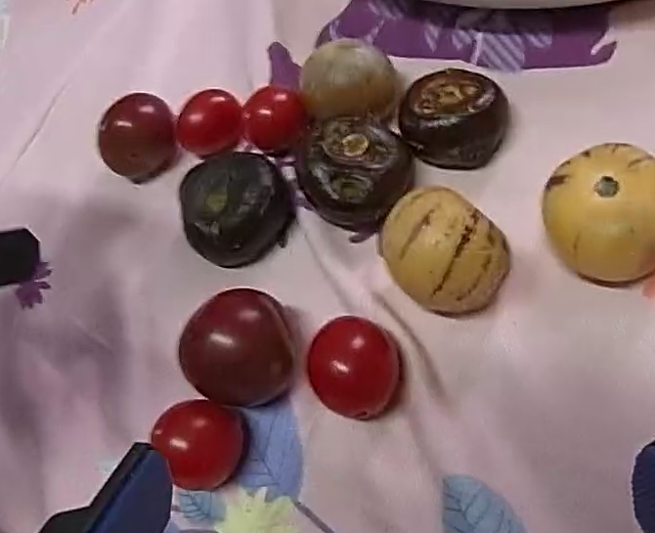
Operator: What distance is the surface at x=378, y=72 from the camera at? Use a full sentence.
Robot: The distance between the camera and the surface at x=378, y=72 comes out to 22.8 cm.
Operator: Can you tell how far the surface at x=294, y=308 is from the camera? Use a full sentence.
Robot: The surface at x=294, y=308 is at a depth of 22.3 cm.
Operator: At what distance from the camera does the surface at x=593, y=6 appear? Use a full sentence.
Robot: The range from the camera to the surface at x=593, y=6 is 23.9 cm.
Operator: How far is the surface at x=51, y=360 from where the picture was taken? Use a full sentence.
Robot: From where the picture was taken, the surface at x=51, y=360 is about 25.5 cm away.
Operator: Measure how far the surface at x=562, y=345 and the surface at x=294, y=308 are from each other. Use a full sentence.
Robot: Taking depth into account, the surface at x=562, y=345 and the surface at x=294, y=308 are 9.7 cm apart.
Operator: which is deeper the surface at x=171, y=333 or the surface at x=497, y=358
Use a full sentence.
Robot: Of the surface at x=171, y=333 and the surface at x=497, y=358, the one sitting further away is the surface at x=171, y=333.
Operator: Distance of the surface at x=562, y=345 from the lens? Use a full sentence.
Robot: The estimated depth of the surface at x=562, y=345 from the camera is 18.2 cm.
